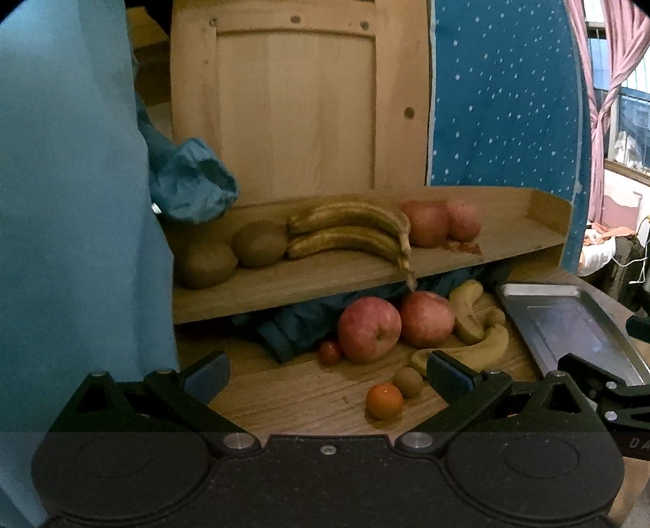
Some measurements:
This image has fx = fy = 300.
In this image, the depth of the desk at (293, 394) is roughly 10.6 inches.
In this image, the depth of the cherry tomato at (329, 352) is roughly 11.7 inches.
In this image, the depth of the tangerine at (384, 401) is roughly 9.3 inches.
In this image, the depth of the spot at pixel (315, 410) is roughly 10.0 inches.
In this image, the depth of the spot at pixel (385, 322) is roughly 11.3 inches.
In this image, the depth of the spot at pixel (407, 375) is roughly 10.3 inches.
